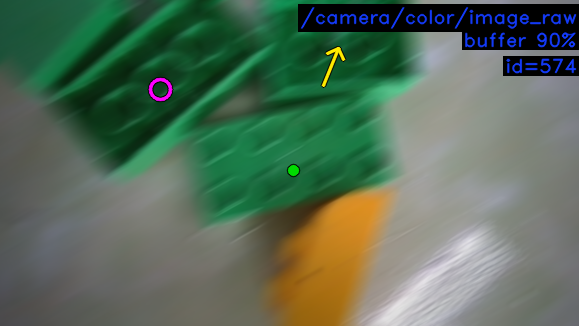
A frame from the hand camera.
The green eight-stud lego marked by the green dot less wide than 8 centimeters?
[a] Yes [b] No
[a] Yes
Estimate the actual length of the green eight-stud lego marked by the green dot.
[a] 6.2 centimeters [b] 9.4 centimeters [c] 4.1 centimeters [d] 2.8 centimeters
[a] 6.2 centimeters
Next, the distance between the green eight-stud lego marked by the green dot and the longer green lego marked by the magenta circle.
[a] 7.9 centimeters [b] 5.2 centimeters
[b] 5.2 centimeters
